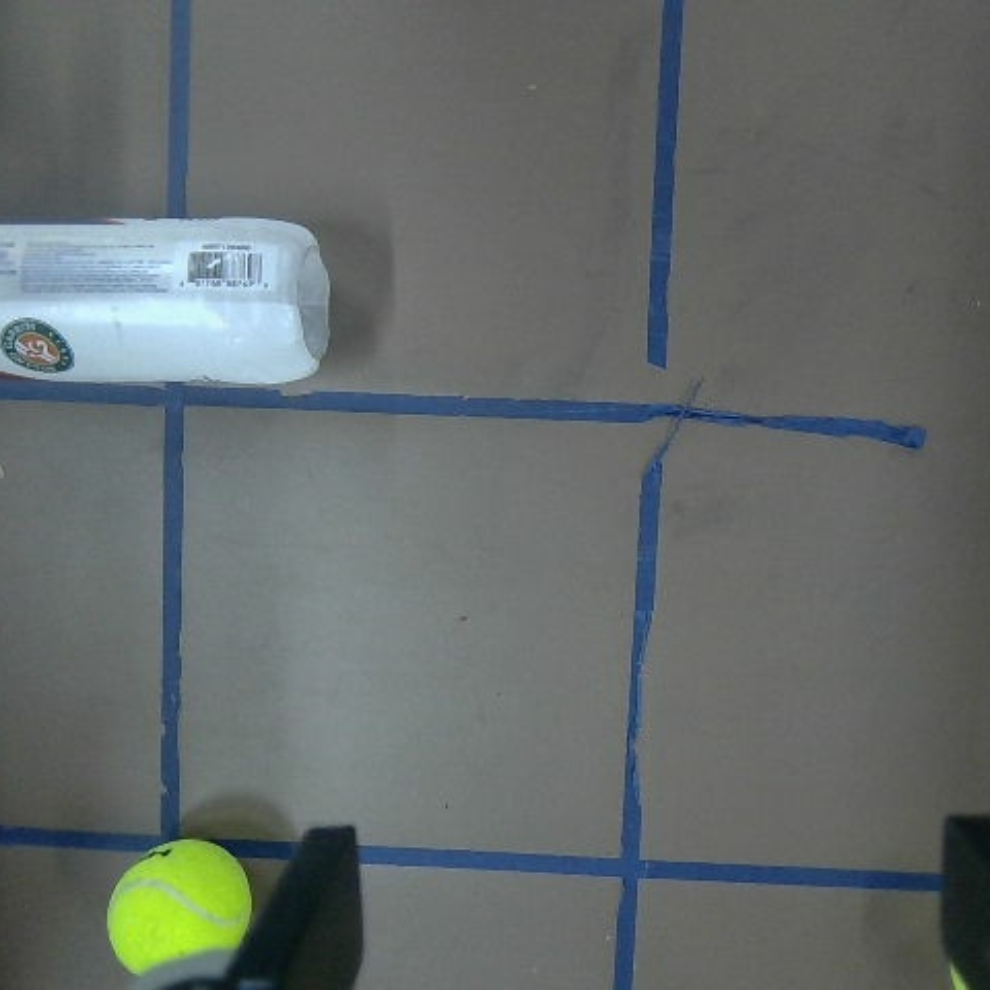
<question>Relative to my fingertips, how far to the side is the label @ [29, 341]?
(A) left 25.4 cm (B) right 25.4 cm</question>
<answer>A</answer>
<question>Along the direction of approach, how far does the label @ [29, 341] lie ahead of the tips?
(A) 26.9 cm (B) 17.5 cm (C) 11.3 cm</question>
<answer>A</answer>
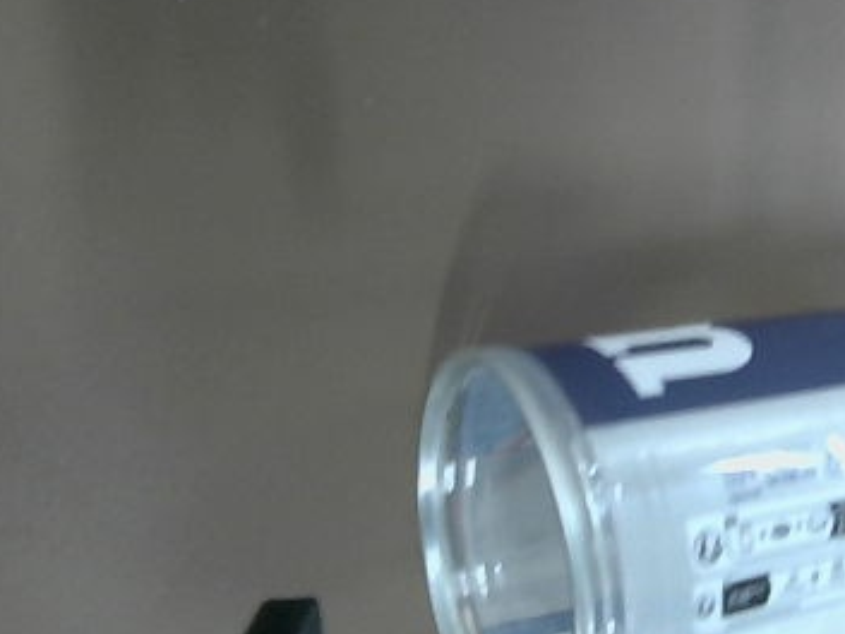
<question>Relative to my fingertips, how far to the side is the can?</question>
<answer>Right 0.7 cm.</answer>
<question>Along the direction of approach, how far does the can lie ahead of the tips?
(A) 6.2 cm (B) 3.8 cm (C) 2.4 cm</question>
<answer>B</answer>
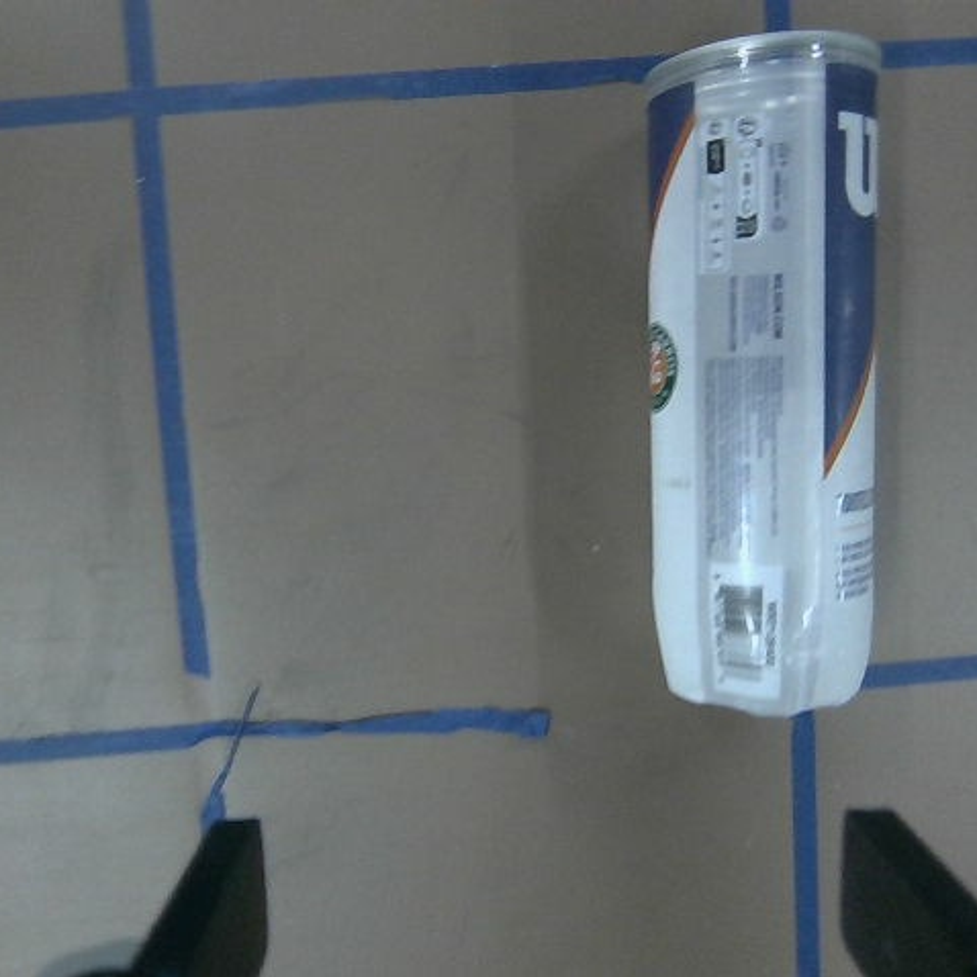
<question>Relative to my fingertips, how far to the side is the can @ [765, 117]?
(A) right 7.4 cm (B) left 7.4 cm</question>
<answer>A</answer>
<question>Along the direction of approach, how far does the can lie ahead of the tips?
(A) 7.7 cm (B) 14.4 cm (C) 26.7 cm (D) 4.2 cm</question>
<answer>B</answer>
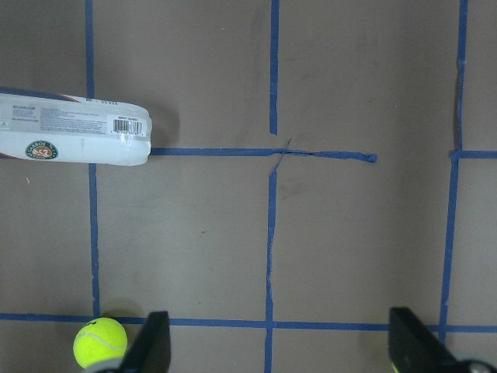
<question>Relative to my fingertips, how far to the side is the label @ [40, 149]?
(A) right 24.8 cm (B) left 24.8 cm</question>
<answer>B</answer>
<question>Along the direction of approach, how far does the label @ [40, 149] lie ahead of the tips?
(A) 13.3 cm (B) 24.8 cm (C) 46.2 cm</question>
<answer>B</answer>
